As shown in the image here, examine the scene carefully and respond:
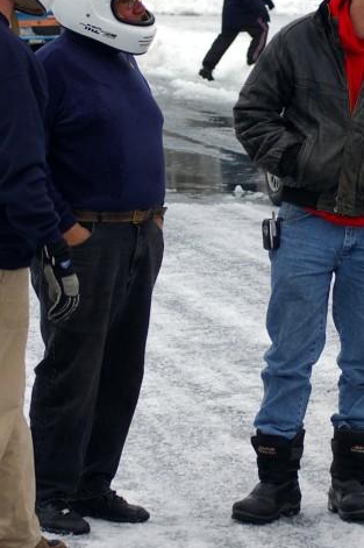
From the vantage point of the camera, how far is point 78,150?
4.62m

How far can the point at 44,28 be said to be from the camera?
1564 cm

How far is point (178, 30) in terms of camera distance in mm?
23306

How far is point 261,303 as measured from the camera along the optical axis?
7.65m

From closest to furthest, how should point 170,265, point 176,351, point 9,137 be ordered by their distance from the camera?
point 9,137 < point 176,351 < point 170,265

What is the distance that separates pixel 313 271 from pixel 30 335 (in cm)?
233

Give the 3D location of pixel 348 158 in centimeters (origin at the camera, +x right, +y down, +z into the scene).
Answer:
(52, -36, 478)

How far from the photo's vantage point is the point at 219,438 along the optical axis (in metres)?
5.69

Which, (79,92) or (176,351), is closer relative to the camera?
(79,92)

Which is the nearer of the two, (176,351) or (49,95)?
(49,95)

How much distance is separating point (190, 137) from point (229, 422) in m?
8.15

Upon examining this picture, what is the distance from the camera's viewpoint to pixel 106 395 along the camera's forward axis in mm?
4956

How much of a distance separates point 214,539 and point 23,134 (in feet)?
4.76

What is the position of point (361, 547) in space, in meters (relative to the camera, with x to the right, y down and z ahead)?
(0.54, 0.82, 4.66)

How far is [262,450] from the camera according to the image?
4.97 m

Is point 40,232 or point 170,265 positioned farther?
point 170,265

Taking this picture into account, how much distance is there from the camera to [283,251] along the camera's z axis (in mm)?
4939

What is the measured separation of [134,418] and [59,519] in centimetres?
119

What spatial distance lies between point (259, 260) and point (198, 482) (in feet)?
11.5

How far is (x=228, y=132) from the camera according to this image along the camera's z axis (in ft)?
46.4

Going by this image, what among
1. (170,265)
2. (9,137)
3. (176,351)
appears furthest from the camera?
(170,265)

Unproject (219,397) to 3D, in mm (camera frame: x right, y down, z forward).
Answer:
(149, 491, 6157)

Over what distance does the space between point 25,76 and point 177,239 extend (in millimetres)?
5202
